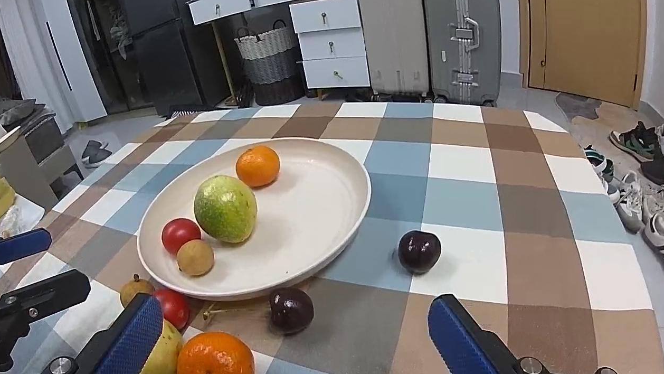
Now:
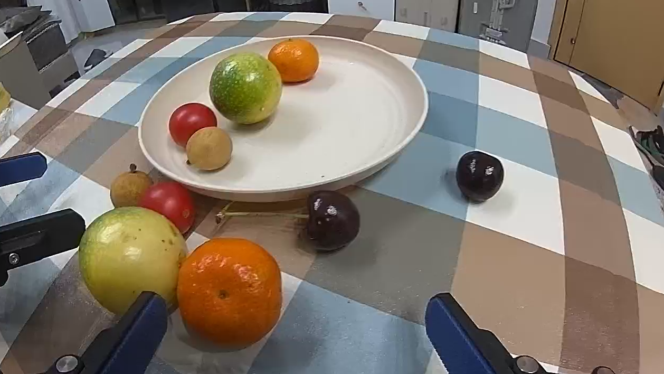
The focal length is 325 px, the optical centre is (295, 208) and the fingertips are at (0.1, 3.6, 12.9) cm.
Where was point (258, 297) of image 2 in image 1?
[232, 373]
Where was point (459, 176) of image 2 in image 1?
[401, 255]
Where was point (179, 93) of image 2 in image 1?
[169, 205]
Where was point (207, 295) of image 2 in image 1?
out of view
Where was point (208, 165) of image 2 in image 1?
[195, 271]
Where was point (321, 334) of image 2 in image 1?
out of view
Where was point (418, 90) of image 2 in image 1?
[363, 180]
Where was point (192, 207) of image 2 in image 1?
[185, 308]
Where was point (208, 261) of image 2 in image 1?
[196, 350]
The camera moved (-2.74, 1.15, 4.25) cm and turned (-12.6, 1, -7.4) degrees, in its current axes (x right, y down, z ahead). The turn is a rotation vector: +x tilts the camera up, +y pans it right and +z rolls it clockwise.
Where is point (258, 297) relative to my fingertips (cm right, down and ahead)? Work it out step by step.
Match in image 1: (232, 373)
Lens distortion: too large to triangulate
Depth by eye ≈ 11.1 cm
Right of the camera ≈ -1.3 cm
Down from the camera ≈ 3.2 cm
From the fingertips = (right, down, depth) - fingertips = (-1.3, 3.2, 11.1) - (0.1, 3.6, 12.9) = (-1.4, -0.4, -1.8) cm
If I closed now, would that point be between the fingertips? yes
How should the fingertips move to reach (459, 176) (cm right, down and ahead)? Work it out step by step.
Match in image 1: (401, 255)
Lens distortion: too large to triangulate
Depth by eye ≈ 16.2 cm
Right of the camera ≈ 9.0 cm
Down from the camera ≈ -1.7 cm
From the fingertips = (right, down, depth) - fingertips = (9.0, -1.7, 16.2) - (0.1, 3.6, 12.9) = (8.9, -5.3, 3.3) cm
If I closed now, would that point be between the fingertips? no
